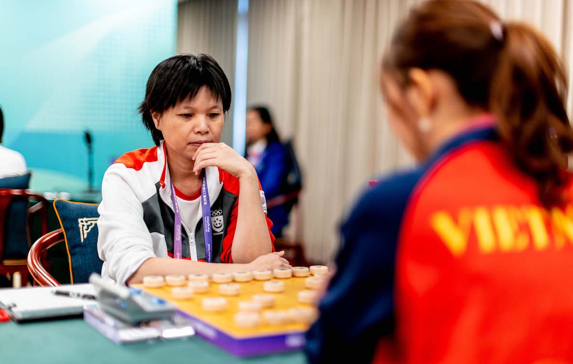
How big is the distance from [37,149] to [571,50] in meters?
4.41

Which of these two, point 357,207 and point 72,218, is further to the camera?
point 72,218

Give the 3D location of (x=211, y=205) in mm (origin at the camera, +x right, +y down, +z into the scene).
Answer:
(-226, 71, 1751)

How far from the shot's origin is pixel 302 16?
630 centimetres

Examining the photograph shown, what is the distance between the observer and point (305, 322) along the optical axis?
0.90 m

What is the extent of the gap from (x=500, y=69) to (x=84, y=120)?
5.30 meters

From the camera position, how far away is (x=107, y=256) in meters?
1.50

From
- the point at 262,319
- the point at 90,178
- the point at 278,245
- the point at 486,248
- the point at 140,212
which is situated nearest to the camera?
the point at 486,248

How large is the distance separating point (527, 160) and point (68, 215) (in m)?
1.50

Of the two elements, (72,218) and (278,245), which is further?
(278,245)

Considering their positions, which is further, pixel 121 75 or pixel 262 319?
pixel 121 75

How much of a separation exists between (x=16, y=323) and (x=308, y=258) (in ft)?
17.0

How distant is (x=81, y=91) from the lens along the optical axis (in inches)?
215

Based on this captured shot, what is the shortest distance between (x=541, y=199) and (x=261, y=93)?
639 cm

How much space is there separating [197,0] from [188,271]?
669 centimetres

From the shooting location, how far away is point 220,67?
1765 mm

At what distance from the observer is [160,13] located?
6.05 m

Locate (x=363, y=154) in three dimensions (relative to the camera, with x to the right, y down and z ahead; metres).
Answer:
(0.72, -0.26, 5.46)

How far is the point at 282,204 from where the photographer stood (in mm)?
4797

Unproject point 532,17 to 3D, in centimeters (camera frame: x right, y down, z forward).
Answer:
(167, -112, 395)

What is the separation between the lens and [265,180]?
5.17 meters

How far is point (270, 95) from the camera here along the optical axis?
6.78 m

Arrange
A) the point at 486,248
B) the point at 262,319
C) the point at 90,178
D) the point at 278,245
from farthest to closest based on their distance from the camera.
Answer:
the point at 90,178
the point at 278,245
the point at 262,319
the point at 486,248
